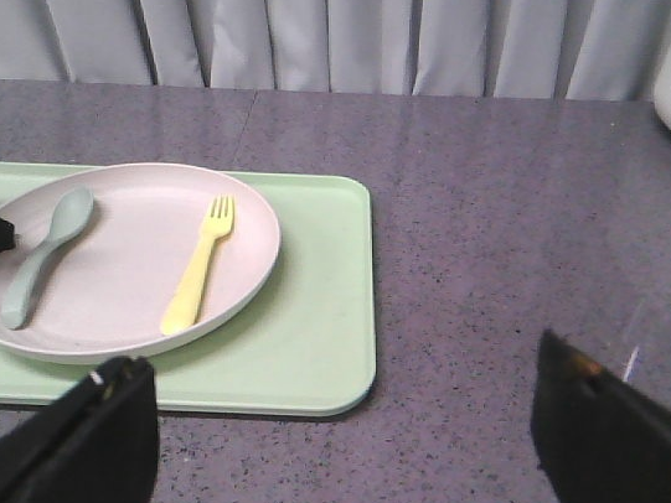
the spot at pixel 476,492 or the spot at pixel 217,27 farther away = spot at pixel 217,27
depth gap the spot at pixel 497,160 vs the spot at pixel 366,428 (centimeters) = 25.7
the spot at pixel 656,297 camera depth (centimeters) = 45.4
distance the spot at pixel 476,492 to the spot at pixel 656,297 (centimeters) = 22.5
